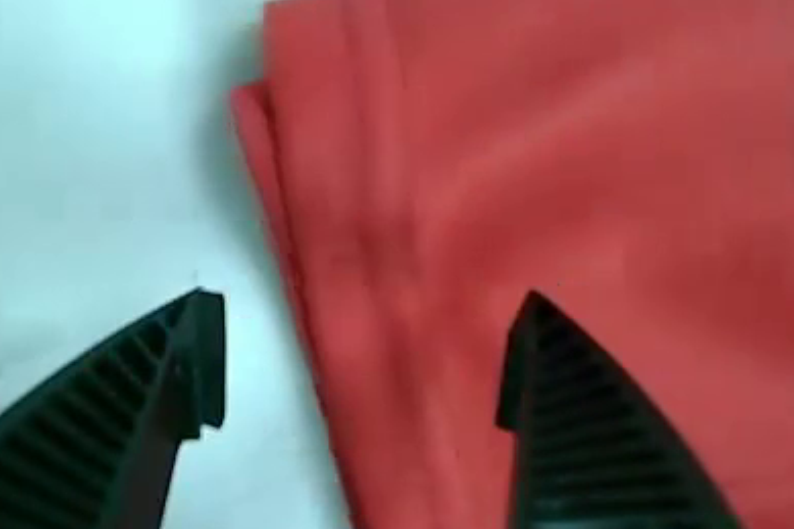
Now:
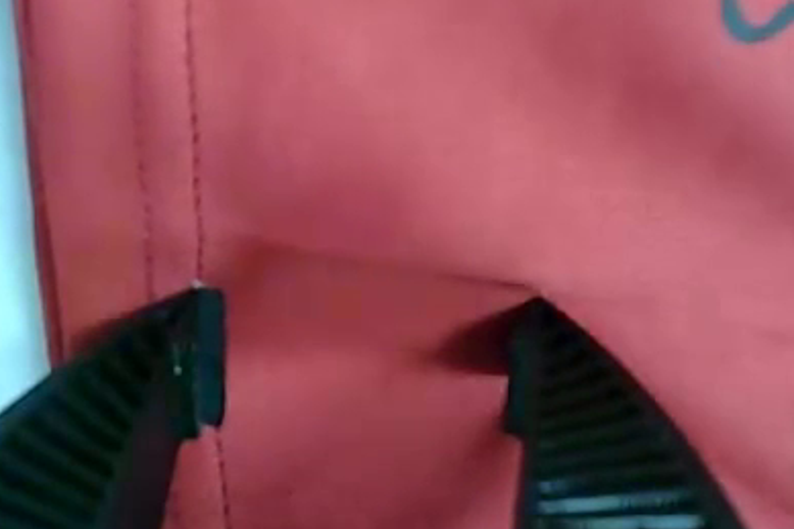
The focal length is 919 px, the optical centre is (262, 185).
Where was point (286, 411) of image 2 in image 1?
out of view
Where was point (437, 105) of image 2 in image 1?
hidden
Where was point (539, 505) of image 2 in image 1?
on the gripper
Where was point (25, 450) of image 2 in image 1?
on the gripper
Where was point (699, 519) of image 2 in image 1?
on the gripper
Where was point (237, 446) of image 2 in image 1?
out of view
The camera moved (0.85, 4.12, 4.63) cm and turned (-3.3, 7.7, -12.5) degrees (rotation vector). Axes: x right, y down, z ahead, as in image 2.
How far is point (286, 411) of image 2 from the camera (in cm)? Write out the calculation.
In image 1: out of view, so can't triangulate
Estimated depth: about 12.3 cm
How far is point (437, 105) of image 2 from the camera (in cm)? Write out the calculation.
In image 1: hidden, so can't triangulate
Estimated depth: about 10.6 cm
